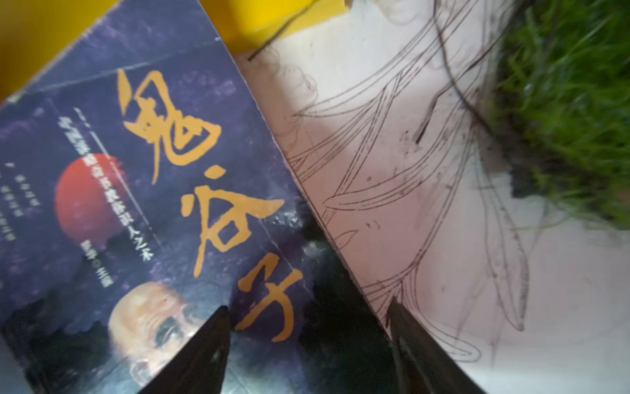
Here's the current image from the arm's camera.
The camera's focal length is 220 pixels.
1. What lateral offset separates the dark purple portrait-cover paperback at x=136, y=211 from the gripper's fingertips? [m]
left 0.078
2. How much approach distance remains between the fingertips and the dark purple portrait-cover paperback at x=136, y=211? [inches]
0.8
